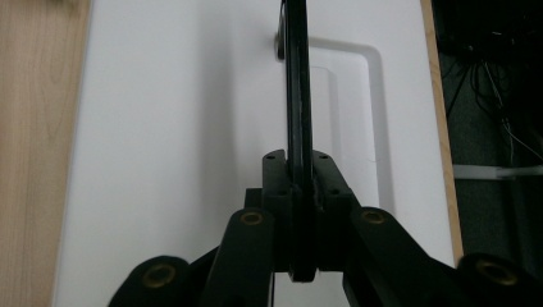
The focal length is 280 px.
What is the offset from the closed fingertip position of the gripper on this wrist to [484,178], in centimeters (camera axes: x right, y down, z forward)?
(102.3, 10.8, 121.4)

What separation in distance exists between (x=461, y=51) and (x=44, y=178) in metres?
1.70

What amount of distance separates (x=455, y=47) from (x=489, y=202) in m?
0.78

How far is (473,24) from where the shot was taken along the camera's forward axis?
52.31 inches

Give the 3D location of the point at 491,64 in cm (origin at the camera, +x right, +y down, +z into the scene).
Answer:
(118.2, -48.1, 147.5)

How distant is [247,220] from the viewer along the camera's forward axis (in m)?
0.07

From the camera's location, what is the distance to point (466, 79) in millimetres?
1408

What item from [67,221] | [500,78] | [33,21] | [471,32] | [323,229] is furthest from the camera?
[500,78]

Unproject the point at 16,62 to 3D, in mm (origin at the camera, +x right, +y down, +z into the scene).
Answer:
(-208, -76, 226)

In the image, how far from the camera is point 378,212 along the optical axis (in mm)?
74

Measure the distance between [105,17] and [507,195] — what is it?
6.007ft

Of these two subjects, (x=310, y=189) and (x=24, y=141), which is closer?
(x=310, y=189)

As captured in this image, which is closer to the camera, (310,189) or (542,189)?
(310,189)

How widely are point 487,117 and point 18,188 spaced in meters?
1.81

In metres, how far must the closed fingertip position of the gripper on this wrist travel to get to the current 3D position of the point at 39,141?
0.23

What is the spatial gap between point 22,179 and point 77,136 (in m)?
0.06

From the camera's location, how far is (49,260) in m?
0.22

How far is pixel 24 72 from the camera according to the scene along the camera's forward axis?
0.23 metres

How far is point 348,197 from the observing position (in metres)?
0.08

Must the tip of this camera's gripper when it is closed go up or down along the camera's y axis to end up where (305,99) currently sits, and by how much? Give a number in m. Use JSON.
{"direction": "up", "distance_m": 0.026}

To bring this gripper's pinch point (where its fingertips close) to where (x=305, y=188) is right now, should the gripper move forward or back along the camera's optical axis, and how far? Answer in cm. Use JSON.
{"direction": "back", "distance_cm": 2.5}

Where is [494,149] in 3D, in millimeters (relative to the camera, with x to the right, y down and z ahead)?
(1162, -27, 1425)

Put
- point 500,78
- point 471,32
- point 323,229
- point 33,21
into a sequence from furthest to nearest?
point 500,78
point 471,32
point 33,21
point 323,229

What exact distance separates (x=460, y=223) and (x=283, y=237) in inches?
59.43

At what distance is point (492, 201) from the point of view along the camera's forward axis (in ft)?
4.48

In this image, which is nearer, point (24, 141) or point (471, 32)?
point (24, 141)

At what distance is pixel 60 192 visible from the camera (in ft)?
0.74
